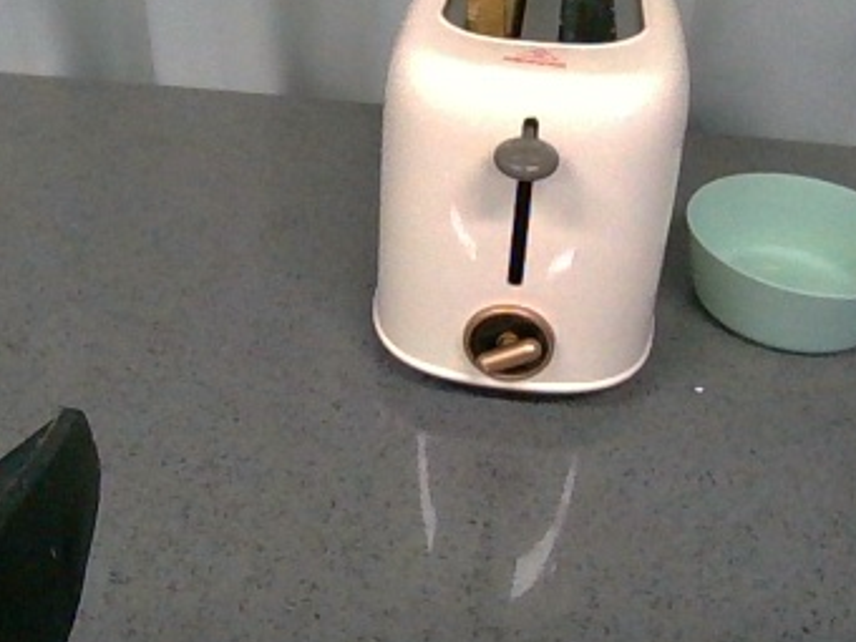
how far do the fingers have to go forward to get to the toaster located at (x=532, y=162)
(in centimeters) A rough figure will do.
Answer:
25 centimeters
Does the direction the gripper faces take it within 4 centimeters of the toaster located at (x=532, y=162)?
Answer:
no
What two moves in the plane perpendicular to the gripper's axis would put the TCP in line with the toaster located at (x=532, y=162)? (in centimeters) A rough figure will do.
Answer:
4 centimeters right / 9 centimeters down
